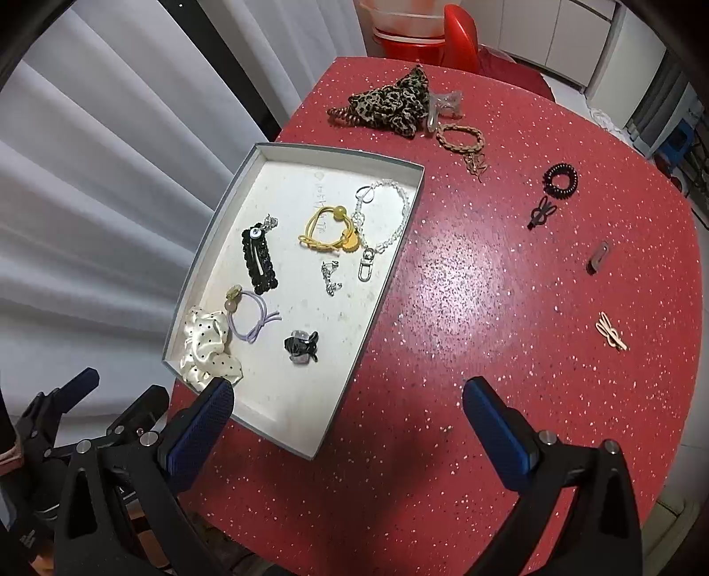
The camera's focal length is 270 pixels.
<question>camera to the spot at (128, 370) distance pls</question>
<answer>about 40.8 centimeters</answer>
<question>How much distance lies between the spot at (128, 370) and the spot at (263, 360), point to point?</question>
<answer>about 38.8 centimeters</answer>
<question>Judging from the image, how far is the spot at (366, 157) from the spot at (257, 418)?</question>
<answer>about 29.0 centimeters</answer>
